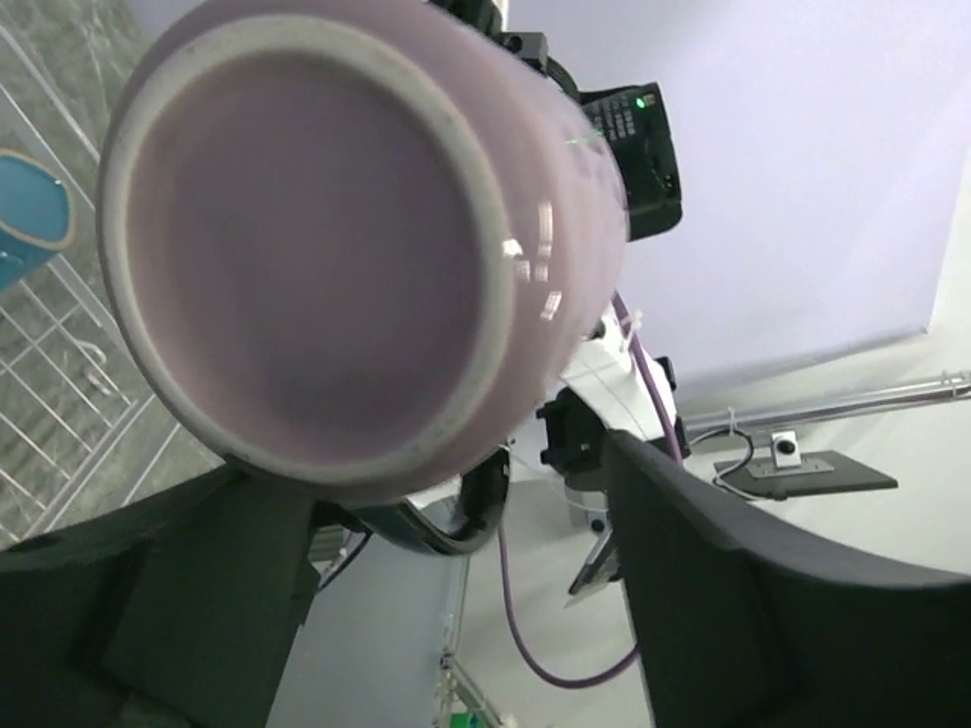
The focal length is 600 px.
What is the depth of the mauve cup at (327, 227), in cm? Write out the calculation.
Real size ≈ 7.4 cm
Edge pixels: (127, 87), (550, 385)
Apparent size = √((550 - 127)² + (385 - 87)²) = 517 px
Depth = focal length × real size / apparent size = 600 × 7.4 / 517 = 8.6 cm
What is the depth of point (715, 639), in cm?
7.6
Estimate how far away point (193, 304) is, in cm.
9.4
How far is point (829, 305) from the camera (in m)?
0.879
